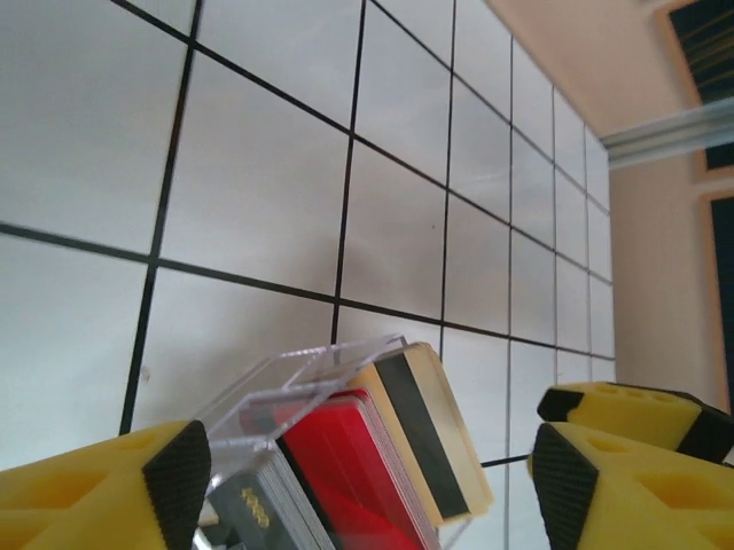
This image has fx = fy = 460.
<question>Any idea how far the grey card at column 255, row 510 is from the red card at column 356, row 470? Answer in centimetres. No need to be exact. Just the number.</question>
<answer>4</answer>
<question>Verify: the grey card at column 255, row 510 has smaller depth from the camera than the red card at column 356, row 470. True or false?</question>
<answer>true</answer>
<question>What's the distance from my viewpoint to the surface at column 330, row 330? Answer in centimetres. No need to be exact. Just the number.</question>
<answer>24</answer>
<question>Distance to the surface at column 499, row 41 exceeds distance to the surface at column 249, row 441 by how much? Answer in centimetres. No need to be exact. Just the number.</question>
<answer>27</answer>
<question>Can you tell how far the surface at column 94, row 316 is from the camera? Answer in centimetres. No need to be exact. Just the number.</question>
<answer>16</answer>
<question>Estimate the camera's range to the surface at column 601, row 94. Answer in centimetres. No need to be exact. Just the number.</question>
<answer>58</answer>
